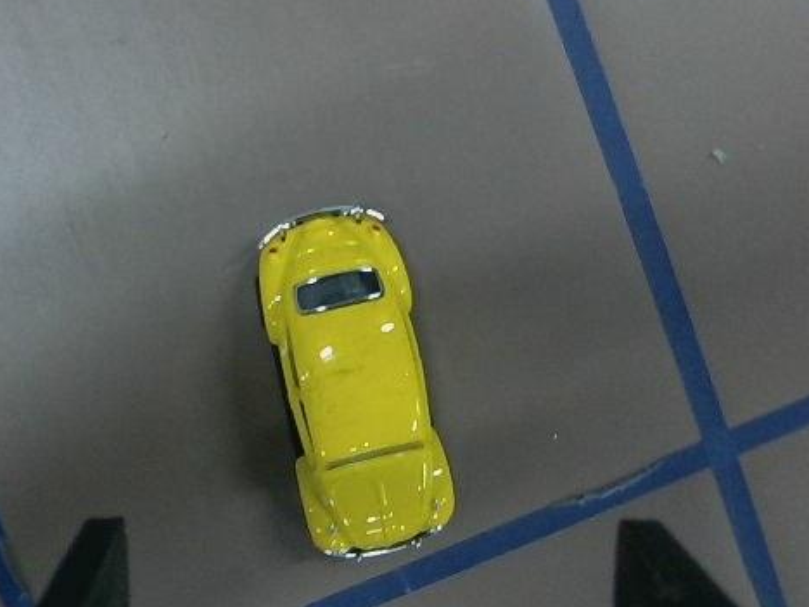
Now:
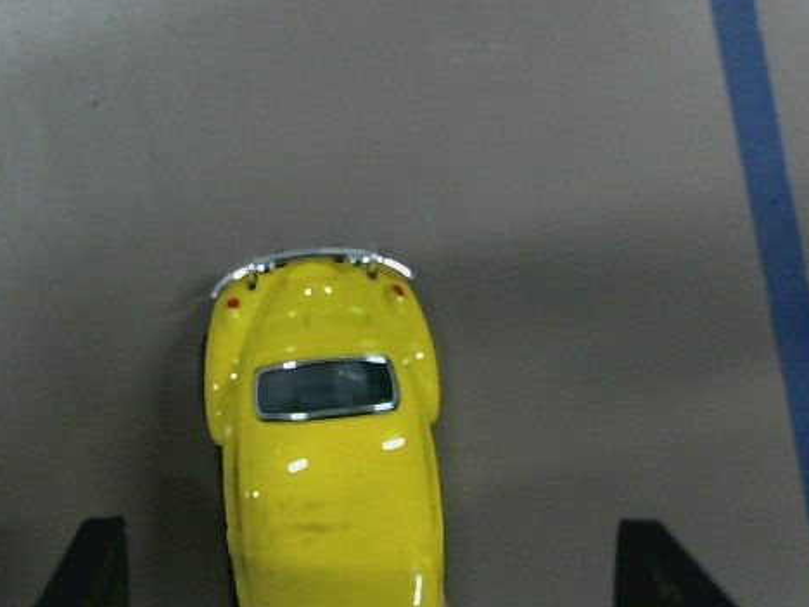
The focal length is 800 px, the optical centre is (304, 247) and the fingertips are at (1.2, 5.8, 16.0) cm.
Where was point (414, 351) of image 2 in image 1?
[391, 266]
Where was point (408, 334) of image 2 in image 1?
[386, 255]
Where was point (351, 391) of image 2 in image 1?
[354, 290]
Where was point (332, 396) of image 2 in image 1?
[342, 294]
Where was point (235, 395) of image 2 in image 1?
[282, 307]
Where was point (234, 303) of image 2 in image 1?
[273, 250]
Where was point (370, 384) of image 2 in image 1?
[365, 285]
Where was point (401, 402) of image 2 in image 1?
[386, 293]
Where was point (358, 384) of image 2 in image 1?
[358, 286]
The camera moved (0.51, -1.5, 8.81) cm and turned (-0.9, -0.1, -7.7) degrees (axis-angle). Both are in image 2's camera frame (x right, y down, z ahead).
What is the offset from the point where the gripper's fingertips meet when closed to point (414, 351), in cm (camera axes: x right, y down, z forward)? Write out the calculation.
Match in image 1: (391, 266)
Lens distortion: small
With the camera's turn undone = (391, 266) rotated by (0.9, 0.1, 7.7) degrees = (390, 265)
Shift in y = 265 - 351 = -86 px
Pixels from centre = 265 - 247 = 18 px
Depth = (focal length * move down - pixels from centre * move ahead) / shift = (800 * (-1.5) - 18 * 8.81) / (-86) = (-1200 - 158.58) / (-86) = -1358.58 / (-86) = 15.8 cm
Right of the camera = (x - centre x) * depth / focal length = (414 - 304) * 15.8 / 800 = 2.2 cm
Down from the camera = (y - centre y) * depth / focal length = (351 - 247) * 15.8 / 800 = 2.1 cm
Offset = (right, down, depth) - fingertips = (2.2, 2.1, 15.8) - (1.2, 5.8, 16.0) = (1.0, -3.7, -0.2) cm
Between the fingers? no
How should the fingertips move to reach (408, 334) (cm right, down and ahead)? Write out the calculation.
Match in image 1: (386, 255)
Lens distortion: small
With the camera's turn undone = (386, 255) rotated by (0.9, 0.1, 7.7) degrees = (386, 253)
Shift in y = 253 - 334 = -81 px
Pixels from centre = 253 - 247 = 6 px
Depth = (focal length * move down - pixels from centre * move ahead) / shift = (800 * (-1.5) - 6 * 8.81) / (-81) = (-1200 - 52.86) / (-81) = -1252.86 / (-81) = 15.5 cm
Right of the camera = (x - centre x) * depth / focal length = (408 - 304) * 15.5 / 800 = 2.0 cm
Down from the camera = (y - centre y) * depth / focal length = (334 - 247) * 15.5 / 800 = 1.7 cm
Offset = (right, down, depth) - fingertips = (2.0, 1.7, 15.5) - (1.2, 5.8, 16.0) = (0.8, -4.1, -0.5) cm
Between the fingers? no
